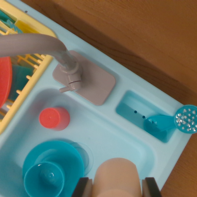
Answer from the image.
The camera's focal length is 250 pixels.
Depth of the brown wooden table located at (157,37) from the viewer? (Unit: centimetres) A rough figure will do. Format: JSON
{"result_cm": 48}
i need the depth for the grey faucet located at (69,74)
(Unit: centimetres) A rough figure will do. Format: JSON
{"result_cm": 32}
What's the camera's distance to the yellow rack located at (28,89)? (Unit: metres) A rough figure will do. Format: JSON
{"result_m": 0.36}
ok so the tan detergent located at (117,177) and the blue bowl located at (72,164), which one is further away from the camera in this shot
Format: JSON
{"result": "blue bowl"}
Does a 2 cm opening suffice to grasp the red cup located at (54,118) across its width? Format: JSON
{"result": false}
